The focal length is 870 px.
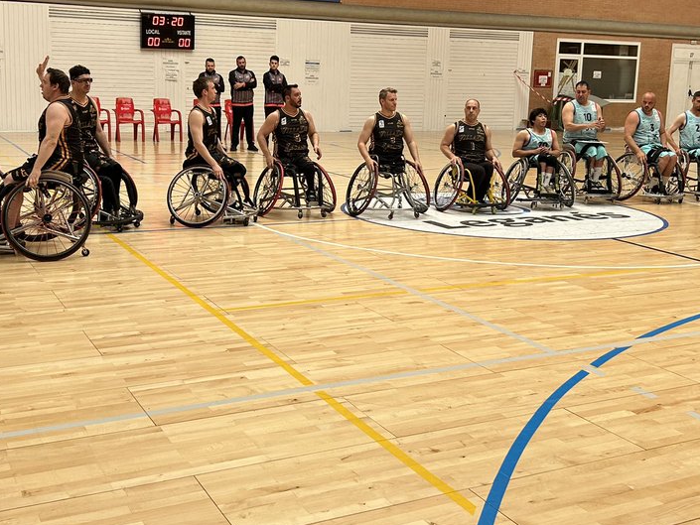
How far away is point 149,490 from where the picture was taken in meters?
2.98

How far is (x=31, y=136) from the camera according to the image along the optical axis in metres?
15.4

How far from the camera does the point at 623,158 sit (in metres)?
10.5

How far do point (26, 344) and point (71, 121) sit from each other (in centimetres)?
260

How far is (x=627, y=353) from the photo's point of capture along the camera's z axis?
4609 millimetres

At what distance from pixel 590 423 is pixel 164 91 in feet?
47.1

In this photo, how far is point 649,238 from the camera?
801cm

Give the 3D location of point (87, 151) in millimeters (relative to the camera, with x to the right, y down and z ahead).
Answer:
(-2155, -915, 7068)

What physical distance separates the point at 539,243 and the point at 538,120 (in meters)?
2.33

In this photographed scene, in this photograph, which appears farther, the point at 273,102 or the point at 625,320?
the point at 273,102

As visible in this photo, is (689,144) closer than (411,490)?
No

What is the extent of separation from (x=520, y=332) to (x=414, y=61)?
14.6m

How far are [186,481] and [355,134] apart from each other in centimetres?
1580

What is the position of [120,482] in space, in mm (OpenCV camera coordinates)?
(-792, 758, 3021)

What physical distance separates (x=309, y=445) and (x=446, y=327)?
1.80 m

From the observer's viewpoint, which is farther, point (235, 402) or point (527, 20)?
point (527, 20)

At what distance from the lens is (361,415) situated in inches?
145

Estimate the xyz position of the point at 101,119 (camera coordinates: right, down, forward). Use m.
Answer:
(-4.69, -2.70, 16.22)

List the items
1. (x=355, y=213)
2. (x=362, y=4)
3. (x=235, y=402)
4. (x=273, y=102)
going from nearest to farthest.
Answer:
(x=235, y=402), (x=355, y=213), (x=273, y=102), (x=362, y=4)

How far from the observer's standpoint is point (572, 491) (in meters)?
3.07

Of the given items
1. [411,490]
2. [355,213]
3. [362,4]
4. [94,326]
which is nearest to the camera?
[411,490]

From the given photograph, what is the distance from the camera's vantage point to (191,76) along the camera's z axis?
16749 mm

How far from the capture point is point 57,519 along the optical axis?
109 inches
